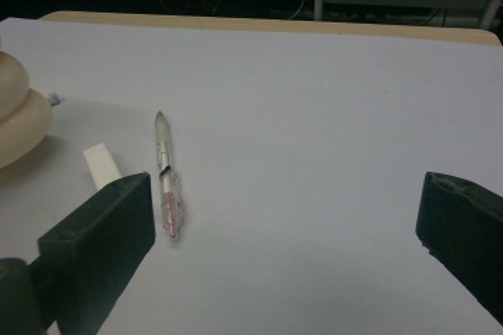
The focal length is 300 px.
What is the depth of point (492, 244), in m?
0.067
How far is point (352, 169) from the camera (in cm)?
23.0
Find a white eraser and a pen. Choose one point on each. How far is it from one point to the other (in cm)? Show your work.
White eraser: at (105, 172), depth: about 22.7 cm
Pen: at (171, 203), depth: about 21.7 cm
Difference in the image plane: about 5.6 cm
Depth difference = 22.7 - 21.7 = 1.0 cm
Distance = sqrt(difference in the image plane^2 + depth difference^2) = sqrt(5.6^2 + 1.0^2) = 5.7 cm
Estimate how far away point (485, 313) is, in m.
0.155
